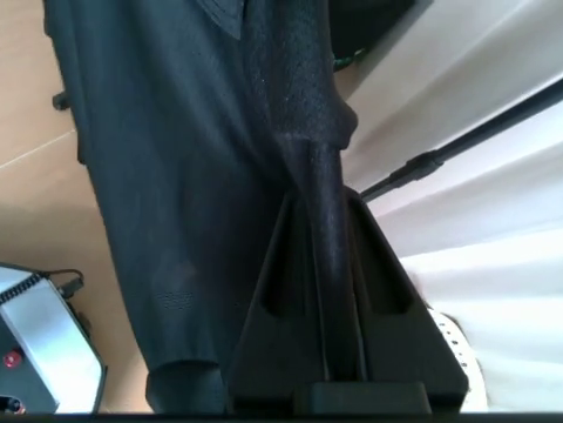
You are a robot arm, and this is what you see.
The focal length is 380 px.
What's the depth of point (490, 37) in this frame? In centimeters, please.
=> 59.1 cm
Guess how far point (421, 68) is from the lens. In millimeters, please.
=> 702 mm
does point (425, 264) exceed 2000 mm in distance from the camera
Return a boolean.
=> false
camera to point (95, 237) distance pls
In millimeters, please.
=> 1093 mm
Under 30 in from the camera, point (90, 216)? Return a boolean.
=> false
